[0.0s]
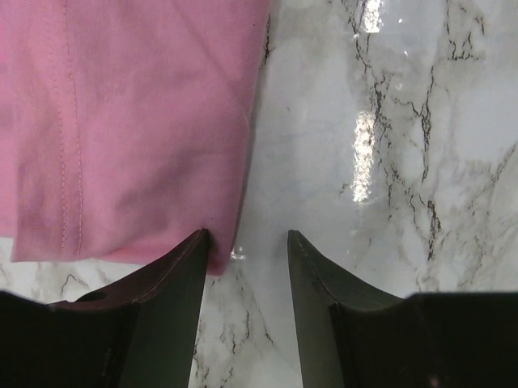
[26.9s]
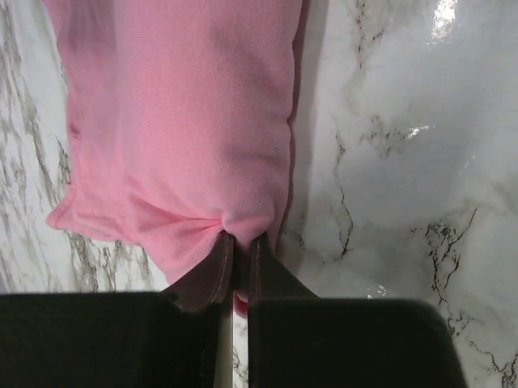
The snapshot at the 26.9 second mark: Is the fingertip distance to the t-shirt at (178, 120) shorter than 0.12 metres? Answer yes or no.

Yes

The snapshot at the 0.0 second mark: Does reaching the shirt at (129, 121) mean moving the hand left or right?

Left

